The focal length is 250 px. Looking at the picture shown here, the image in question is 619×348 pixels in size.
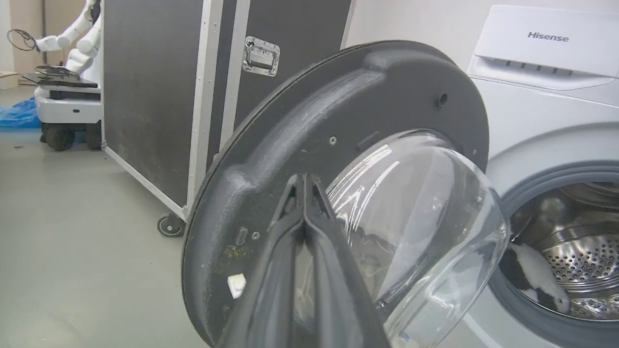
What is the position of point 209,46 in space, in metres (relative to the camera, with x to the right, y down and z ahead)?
(-0.242, -0.309, 0.570)

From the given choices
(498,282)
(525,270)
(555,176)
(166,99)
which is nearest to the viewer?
(555,176)

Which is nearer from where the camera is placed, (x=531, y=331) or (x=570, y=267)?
(x=531, y=331)

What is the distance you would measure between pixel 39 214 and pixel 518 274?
5.185ft

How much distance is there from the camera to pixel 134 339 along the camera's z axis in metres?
0.590

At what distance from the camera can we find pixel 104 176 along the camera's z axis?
4.082ft

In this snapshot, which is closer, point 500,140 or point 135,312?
point 500,140

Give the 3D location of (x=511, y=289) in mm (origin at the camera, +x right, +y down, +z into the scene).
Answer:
(410, 236, 484)

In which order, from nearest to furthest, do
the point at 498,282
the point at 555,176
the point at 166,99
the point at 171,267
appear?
the point at 555,176 → the point at 498,282 → the point at 166,99 → the point at 171,267

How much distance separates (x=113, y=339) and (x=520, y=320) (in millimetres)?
897

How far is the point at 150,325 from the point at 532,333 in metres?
0.876

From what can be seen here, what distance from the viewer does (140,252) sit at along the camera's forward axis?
0.845m

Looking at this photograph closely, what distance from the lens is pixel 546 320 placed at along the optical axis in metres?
0.449

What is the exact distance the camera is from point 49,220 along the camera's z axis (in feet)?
2.822

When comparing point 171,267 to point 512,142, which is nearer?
point 512,142

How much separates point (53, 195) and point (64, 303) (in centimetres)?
65.2

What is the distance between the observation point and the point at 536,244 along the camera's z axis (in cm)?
69.6

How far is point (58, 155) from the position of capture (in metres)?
1.330

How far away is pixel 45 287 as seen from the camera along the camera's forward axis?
2.065 feet

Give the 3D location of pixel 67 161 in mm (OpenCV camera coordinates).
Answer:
(-1356, -68, 1297)

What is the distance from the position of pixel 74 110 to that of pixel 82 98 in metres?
0.088

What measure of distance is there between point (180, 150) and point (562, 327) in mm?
978

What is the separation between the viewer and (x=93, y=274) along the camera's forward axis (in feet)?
2.355
